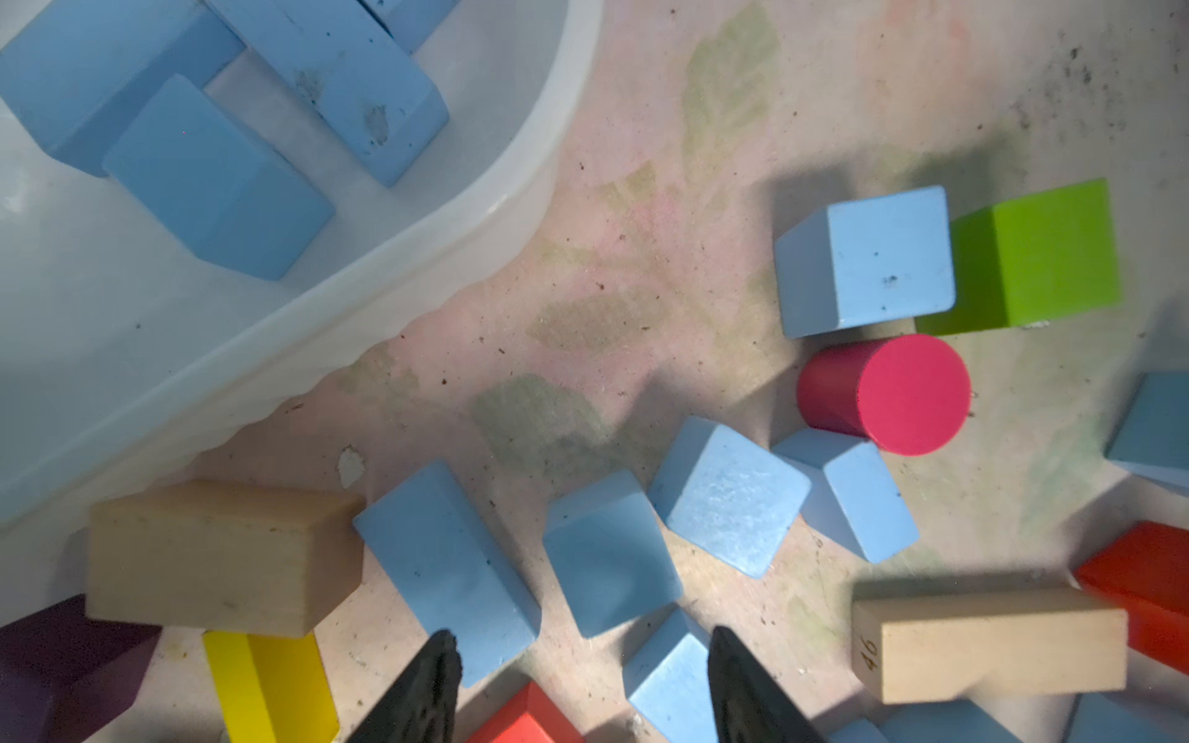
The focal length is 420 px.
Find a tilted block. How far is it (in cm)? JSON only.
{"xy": [607, 552], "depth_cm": 11.2}
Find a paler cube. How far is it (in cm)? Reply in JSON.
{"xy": [728, 499], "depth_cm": 10.9}
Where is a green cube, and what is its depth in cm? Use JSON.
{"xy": [1043, 253], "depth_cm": 10.3}
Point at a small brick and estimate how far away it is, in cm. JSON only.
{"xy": [849, 495], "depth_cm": 10.8}
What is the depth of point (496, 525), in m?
0.136
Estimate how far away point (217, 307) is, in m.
0.131
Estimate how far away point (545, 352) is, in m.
0.133
